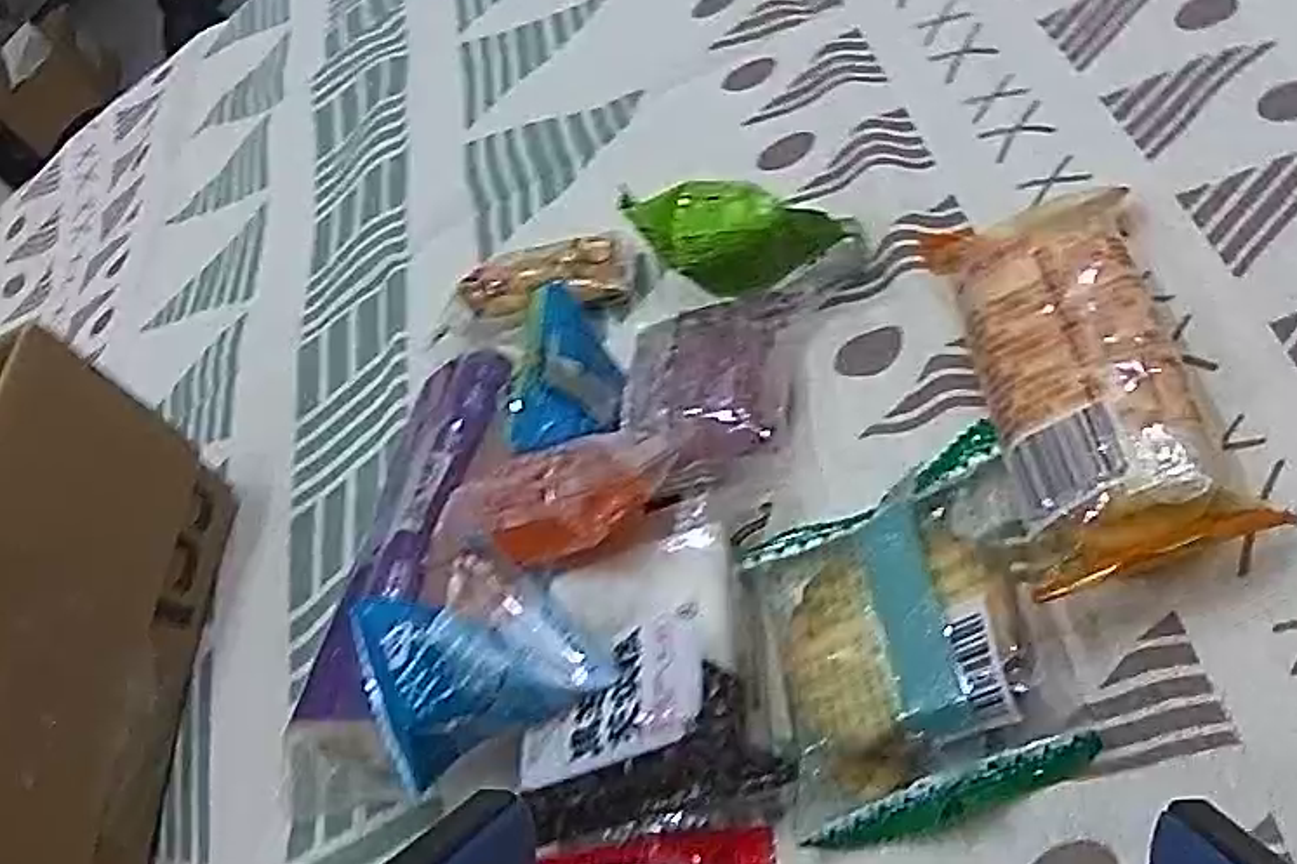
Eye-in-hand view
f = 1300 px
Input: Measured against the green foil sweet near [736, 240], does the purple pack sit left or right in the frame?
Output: left
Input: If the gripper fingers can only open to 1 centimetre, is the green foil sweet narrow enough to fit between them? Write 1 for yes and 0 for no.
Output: 0
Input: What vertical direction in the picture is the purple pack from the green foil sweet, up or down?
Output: down
